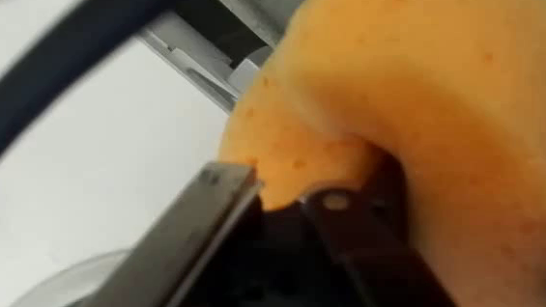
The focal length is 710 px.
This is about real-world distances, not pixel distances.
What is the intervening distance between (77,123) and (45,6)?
42 mm

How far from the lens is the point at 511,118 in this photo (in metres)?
0.13

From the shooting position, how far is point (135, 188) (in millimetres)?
254

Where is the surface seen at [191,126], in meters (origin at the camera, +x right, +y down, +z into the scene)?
(-0.028, -0.010, 0.252)

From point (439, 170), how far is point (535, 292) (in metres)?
0.03

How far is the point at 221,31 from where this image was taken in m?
0.64

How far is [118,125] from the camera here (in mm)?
253

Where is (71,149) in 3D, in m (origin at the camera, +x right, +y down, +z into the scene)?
(-0.070, -0.002, 0.254)

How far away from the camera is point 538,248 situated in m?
0.12

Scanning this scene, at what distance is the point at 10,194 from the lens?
0.26m

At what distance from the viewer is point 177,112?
252 mm

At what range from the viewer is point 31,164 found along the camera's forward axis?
0.26 m

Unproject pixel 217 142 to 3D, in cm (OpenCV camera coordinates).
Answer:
(-1.9, -0.4, 25.1)

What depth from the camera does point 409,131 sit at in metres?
0.13
